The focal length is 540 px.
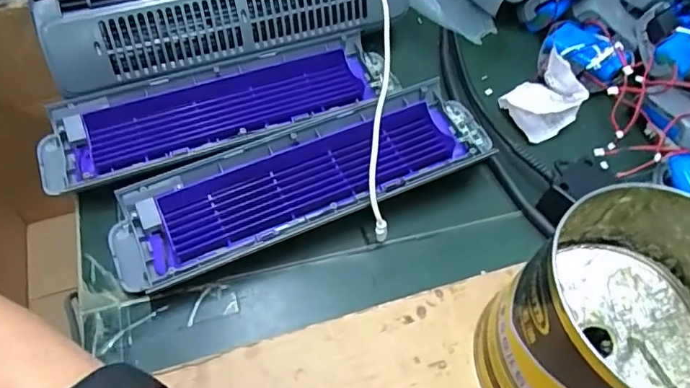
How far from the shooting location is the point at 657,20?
1.626ft

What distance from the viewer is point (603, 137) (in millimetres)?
465

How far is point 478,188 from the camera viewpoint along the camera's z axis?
0.441 meters

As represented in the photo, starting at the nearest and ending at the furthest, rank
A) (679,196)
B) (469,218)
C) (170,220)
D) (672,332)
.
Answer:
(679,196), (672,332), (170,220), (469,218)

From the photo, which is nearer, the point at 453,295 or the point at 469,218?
the point at 453,295

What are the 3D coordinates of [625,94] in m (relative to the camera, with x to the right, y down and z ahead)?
(0.241, -0.087, 0.479)

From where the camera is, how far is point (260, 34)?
44.4cm

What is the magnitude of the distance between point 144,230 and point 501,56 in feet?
1.178

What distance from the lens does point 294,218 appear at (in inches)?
15.39

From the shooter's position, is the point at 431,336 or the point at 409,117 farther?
the point at 409,117

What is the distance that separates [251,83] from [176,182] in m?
0.112

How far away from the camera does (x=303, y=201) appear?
40.0cm

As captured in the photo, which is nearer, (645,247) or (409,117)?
(645,247)

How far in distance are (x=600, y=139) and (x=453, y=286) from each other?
0.191 meters

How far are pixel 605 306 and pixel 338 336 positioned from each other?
16.4 centimetres

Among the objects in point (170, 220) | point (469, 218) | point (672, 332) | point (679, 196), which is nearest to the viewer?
point (679, 196)

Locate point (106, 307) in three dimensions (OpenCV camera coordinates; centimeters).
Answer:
(-15.9, 7.5, 35.6)

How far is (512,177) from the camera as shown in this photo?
0.448 m

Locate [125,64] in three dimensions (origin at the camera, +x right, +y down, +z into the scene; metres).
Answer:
(-0.172, -0.101, 0.414)

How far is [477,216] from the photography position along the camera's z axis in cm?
42.7

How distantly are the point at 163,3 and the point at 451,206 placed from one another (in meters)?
0.269

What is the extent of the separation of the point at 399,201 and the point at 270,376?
0.164 meters

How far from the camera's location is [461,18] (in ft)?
1.738
